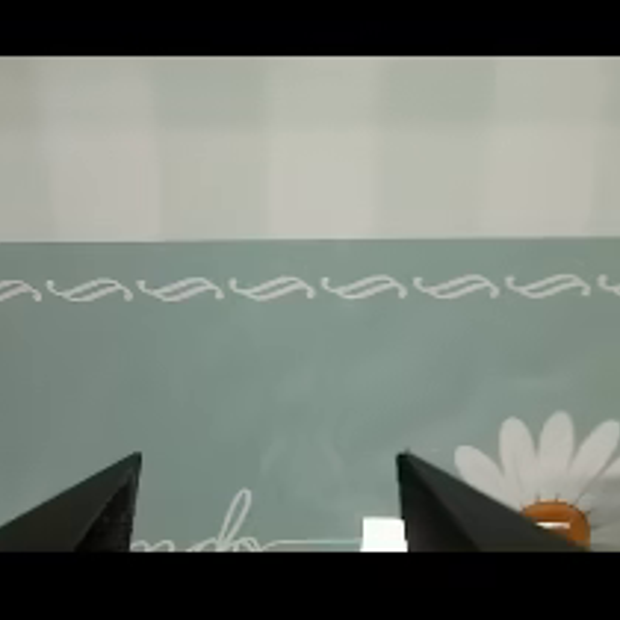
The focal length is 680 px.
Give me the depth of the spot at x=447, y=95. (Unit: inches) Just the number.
10.6
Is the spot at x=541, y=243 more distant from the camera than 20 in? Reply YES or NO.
NO
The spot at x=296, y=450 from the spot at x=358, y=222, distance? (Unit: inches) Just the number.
4.1
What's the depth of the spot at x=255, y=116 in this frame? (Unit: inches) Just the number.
10.5
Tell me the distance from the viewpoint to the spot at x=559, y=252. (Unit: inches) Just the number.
11.4
